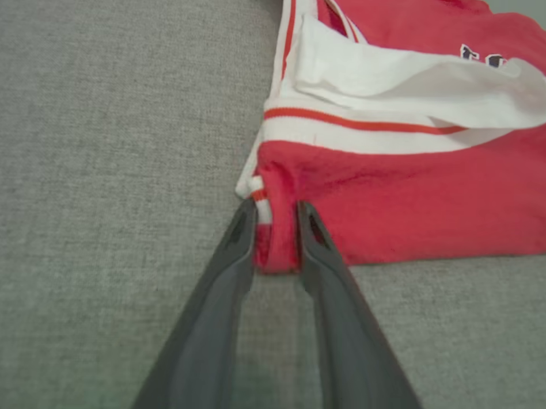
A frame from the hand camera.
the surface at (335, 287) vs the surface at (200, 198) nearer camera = The surface at (335, 287)
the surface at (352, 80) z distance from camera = 13cm
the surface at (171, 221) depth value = 9cm
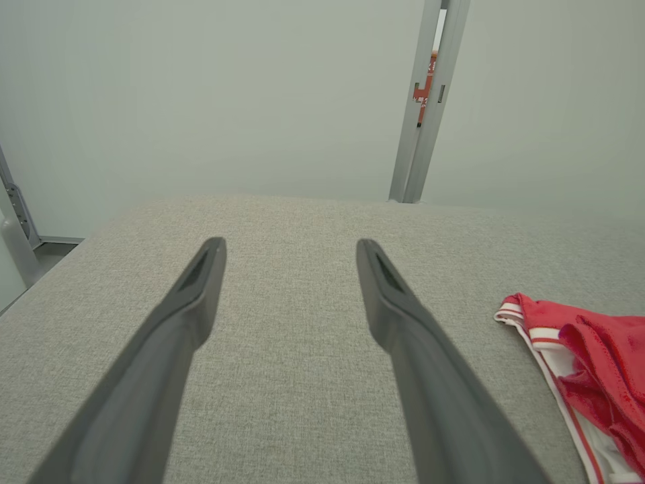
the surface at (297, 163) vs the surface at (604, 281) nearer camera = The surface at (604, 281)
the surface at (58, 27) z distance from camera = 59cm
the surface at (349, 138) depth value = 74cm
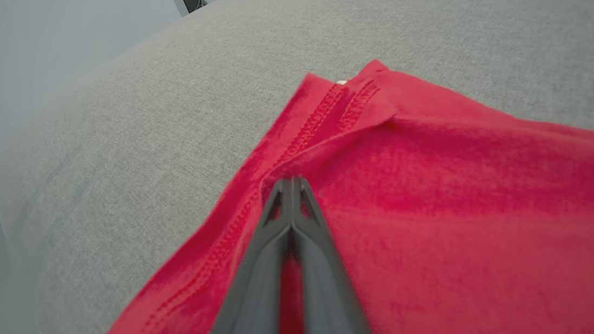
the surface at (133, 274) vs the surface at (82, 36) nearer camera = The surface at (133, 274)
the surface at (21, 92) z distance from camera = 57cm
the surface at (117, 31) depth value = 69cm
